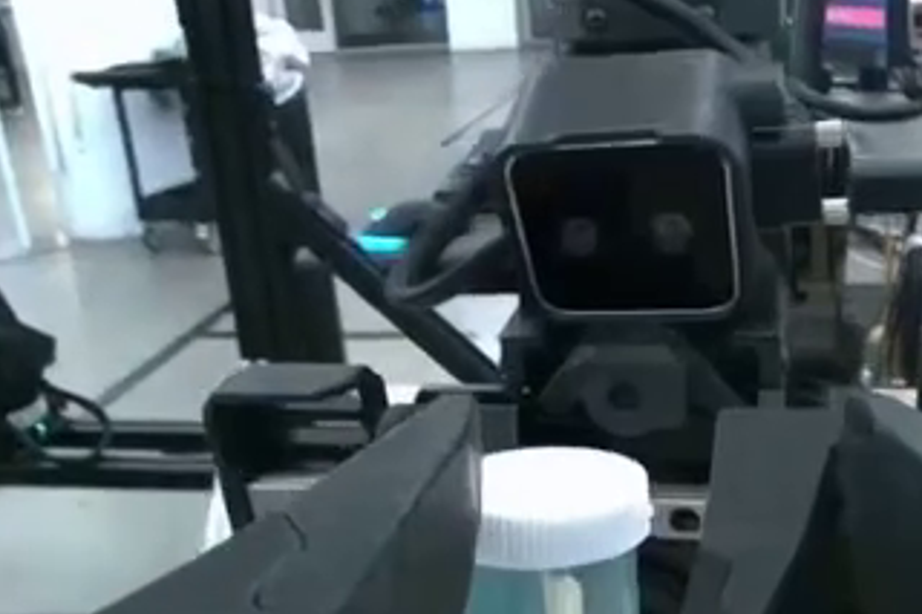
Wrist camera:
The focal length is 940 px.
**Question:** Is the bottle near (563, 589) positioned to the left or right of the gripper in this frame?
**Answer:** left

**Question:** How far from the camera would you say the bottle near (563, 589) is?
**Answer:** 108 mm

